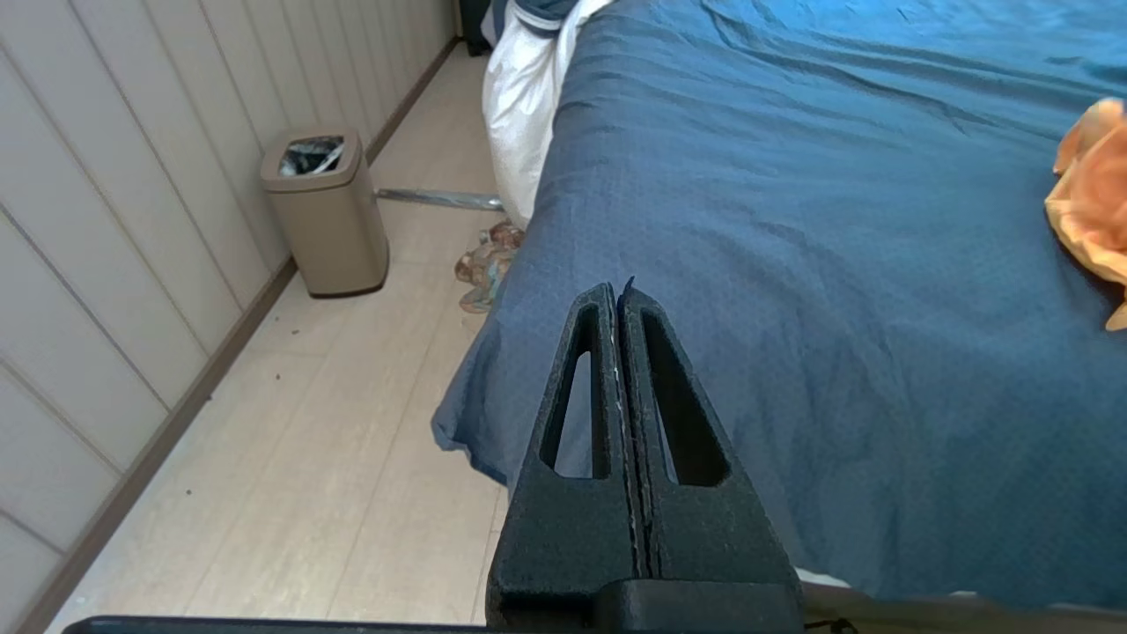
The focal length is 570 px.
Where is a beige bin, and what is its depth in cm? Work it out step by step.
Pixel: (322, 201)
Opposite edges: (302, 129), (346, 296)
Size in pixels = √((346 − 302)² + (296 − 129)²) = 173 px
Physical size ≈ 33.1 cm
Distance from the camera = focal length × physical size ÷ size in pixels = 570 × 33.1 ÷ 173 = 109.1 cm
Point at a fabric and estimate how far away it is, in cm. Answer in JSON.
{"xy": [804, 143], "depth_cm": 49.7}
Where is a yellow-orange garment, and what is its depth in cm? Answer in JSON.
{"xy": [1086, 203], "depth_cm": 38.7}
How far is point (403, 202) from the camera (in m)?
1.38
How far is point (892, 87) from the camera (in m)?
0.58
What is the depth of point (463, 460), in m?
0.91
